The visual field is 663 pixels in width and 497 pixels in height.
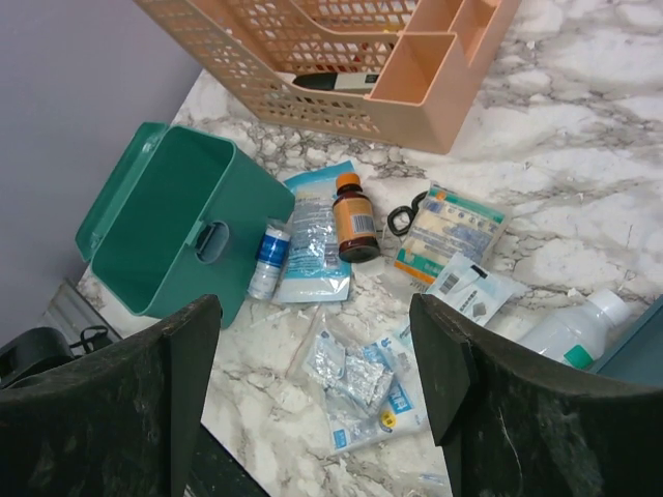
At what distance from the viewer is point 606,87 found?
0.387m

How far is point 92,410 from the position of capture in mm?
68

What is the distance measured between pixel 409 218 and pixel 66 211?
2.071 ft

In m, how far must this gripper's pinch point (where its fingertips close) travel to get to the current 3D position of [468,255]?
0.260

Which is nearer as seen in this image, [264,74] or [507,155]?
[507,155]

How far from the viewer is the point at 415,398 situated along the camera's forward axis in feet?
1.188

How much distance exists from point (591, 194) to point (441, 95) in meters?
0.165

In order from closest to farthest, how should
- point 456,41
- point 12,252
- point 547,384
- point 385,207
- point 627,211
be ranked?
point 547,384, point 627,211, point 456,41, point 385,207, point 12,252

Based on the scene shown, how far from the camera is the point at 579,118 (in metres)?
0.389

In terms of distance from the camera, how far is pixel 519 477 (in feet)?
0.233

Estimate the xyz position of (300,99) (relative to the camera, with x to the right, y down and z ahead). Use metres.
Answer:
(-0.040, -0.185, 0.501)

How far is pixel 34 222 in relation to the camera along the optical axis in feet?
2.278

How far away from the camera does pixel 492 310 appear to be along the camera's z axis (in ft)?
1.145

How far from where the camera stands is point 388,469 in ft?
1.202

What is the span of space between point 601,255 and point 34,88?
795 millimetres

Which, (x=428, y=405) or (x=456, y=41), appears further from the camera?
(x=456, y=41)

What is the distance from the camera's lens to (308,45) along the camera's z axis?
52.6cm

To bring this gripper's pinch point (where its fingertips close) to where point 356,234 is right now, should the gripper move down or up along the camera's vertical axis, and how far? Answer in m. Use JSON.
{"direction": "up", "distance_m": 0.035}

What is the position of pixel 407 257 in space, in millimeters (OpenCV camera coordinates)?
(74, 7, 407)

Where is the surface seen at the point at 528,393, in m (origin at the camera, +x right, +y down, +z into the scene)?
(0.031, 0.023, 0.063)

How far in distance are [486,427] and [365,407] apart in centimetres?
30.4

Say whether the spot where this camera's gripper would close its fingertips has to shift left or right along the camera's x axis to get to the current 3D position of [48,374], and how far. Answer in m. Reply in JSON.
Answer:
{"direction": "left", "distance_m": 0.049}

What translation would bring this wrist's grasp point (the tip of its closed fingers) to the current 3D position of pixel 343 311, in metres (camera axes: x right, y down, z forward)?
(0.018, 0.048, 0.297)

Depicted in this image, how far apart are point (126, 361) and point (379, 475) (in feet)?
1.142

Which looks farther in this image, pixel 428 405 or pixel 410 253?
pixel 410 253

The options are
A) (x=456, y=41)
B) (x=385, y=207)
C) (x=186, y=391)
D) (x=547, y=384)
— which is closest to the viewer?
(x=547, y=384)

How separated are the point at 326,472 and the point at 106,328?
17.54 inches
